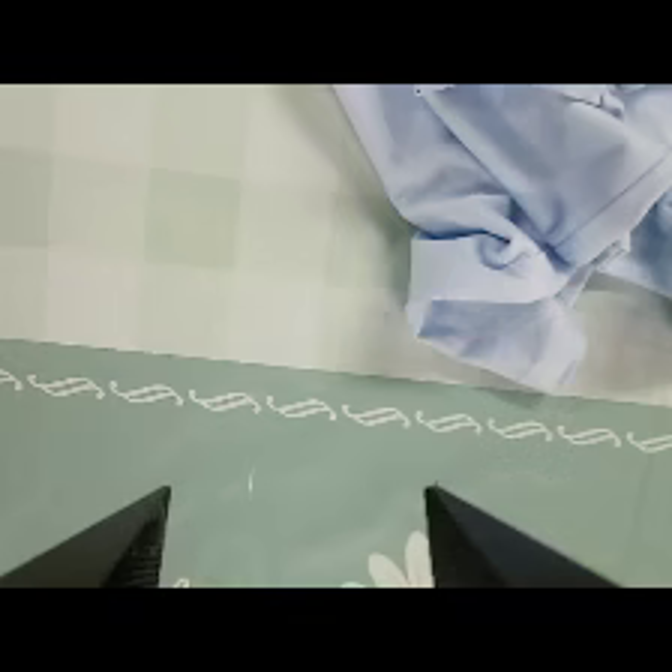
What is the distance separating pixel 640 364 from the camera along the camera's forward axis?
1.084 ft

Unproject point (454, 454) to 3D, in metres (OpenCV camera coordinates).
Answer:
(0.079, 0.039, 0.333)

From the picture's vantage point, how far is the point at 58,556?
0.144m

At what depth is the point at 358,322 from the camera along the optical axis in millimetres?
316

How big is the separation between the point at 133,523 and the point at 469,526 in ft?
0.263

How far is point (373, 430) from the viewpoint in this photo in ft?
1.072

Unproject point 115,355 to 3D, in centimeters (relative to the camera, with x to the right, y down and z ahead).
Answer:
(-7.9, -0.8, 30.9)

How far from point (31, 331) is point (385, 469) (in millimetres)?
176

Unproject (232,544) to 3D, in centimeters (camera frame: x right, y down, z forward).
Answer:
(-2.8, 8.2, 33.1)

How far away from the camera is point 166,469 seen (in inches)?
12.66

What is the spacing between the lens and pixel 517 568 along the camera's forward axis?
14.0 cm

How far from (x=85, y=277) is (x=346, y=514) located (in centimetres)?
16.4

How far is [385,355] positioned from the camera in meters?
0.320

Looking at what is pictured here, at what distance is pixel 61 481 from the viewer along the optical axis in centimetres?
31.9

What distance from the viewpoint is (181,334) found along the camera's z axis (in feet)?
1.018

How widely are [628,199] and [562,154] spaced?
0.035 m

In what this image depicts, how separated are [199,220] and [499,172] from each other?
133 mm

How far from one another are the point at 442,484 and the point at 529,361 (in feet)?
0.237
